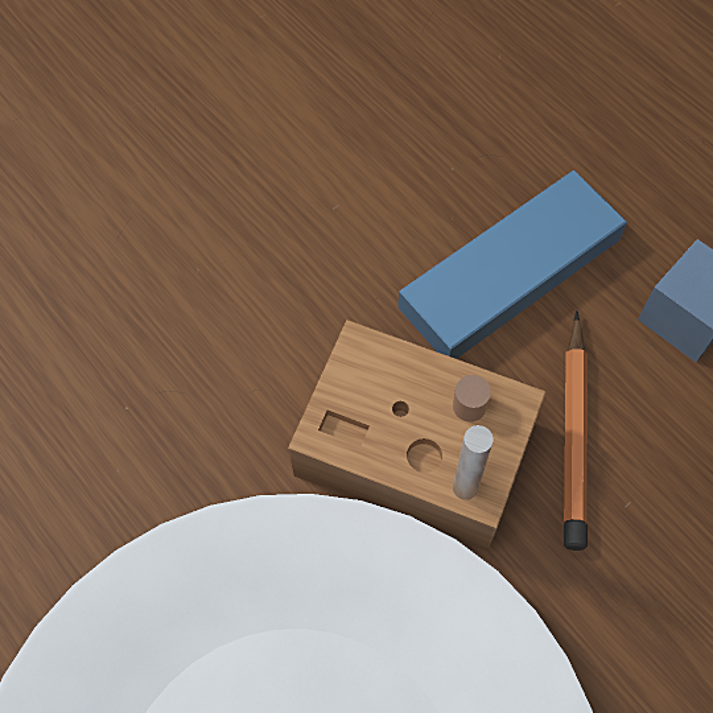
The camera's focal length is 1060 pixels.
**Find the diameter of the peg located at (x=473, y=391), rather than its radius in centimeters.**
Approx. 1.4cm.

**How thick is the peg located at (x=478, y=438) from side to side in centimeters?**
Approx. 1.0cm.

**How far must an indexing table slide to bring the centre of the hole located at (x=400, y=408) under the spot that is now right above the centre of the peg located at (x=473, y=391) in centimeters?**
Approx. 2.8cm.

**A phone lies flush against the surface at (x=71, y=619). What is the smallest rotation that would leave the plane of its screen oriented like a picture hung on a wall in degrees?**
Approx. 63 degrees.

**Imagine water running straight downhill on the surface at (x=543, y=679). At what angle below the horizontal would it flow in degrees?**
Approx. 27 degrees.

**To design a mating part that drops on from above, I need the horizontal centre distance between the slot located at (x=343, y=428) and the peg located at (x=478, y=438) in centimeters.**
Approx. 5.3cm.

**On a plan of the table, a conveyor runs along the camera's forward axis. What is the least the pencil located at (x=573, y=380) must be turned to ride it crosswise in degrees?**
Approx. 85 degrees.

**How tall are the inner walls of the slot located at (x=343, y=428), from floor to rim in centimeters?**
Approx. 0.6cm.

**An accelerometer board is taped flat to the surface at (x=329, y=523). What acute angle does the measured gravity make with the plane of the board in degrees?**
Approx. 63 degrees.

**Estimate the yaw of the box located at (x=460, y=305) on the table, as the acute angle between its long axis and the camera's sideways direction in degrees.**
Approx. 38 degrees.

